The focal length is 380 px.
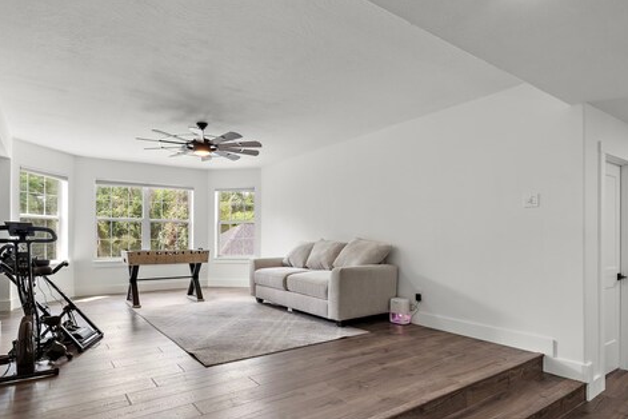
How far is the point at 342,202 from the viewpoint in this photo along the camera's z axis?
5342mm

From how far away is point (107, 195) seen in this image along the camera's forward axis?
6586 mm

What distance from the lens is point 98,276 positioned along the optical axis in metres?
6.32

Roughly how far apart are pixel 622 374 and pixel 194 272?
17.0 feet

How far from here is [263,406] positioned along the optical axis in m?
2.12

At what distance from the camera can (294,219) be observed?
6.36 meters

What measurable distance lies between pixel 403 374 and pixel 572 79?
7.47 feet

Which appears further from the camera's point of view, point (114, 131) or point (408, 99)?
point (114, 131)

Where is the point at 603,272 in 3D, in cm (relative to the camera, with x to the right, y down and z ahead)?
(225, 50, 301)

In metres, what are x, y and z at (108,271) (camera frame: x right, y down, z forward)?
(-3.55, 1.08, 6.45)

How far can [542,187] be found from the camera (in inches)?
127

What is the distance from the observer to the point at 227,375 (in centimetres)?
259

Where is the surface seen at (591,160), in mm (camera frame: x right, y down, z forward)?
(2128, -363, 3039)

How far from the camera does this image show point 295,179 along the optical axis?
6371 millimetres

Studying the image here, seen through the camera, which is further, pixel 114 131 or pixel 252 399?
pixel 114 131

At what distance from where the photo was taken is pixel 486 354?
10.2ft

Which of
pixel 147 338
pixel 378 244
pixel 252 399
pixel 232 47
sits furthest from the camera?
pixel 378 244

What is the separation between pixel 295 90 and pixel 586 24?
2.20 m

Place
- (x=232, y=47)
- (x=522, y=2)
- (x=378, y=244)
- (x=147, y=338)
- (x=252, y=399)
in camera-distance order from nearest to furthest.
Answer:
(x=522, y=2), (x=252, y=399), (x=232, y=47), (x=147, y=338), (x=378, y=244)

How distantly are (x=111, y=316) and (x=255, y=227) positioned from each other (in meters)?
3.40

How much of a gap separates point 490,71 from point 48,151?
5.93m

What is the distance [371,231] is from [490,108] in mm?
1900

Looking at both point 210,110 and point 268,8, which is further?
point 210,110
